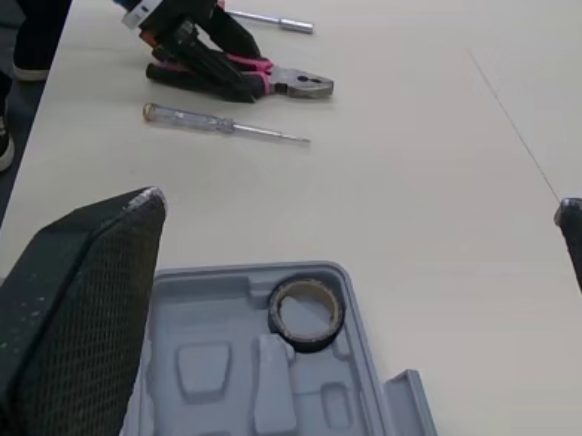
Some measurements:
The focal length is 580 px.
depth reading for the spot at pixel x=75, y=18 (m): 0.536
nearest pick (the spot at pixel x=355, y=359, the spot at pixel x=119, y=392): spot at pixel x=119, y=392
the spot at pixel x=398, y=392 camera range (m): 0.290
lens-to-spot at pixel x=447, y=262 distance (m): 0.380
